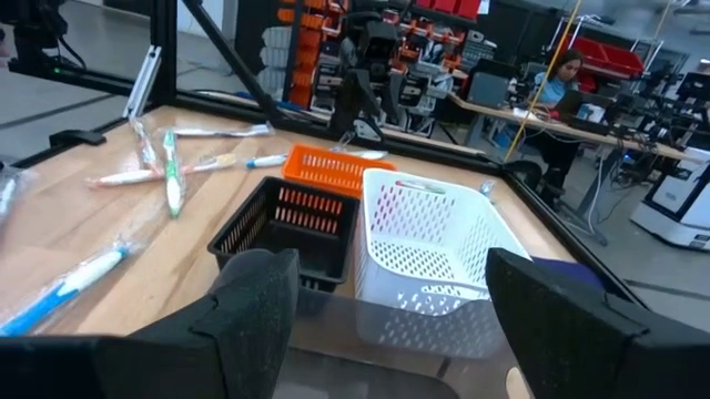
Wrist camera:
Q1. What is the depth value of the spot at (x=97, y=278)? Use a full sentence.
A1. The spot at (x=97, y=278) lies at roughly 29 centimetres from the camera.

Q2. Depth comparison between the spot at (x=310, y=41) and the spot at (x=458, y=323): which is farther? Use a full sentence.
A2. Depth comparison of the spot at (x=310, y=41) and the spot at (x=458, y=323): the farther is the spot at (x=310, y=41).

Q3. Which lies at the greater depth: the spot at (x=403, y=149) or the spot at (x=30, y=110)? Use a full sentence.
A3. Of the spot at (x=403, y=149) and the spot at (x=30, y=110), the more remote from the camera is the spot at (x=30, y=110).

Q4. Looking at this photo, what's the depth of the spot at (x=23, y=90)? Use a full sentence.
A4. The spot at (x=23, y=90) lies at roughly 272 centimetres from the camera.

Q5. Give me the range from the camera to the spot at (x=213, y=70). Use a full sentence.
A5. The photo places the spot at (x=213, y=70) at a depth of 436 centimetres.

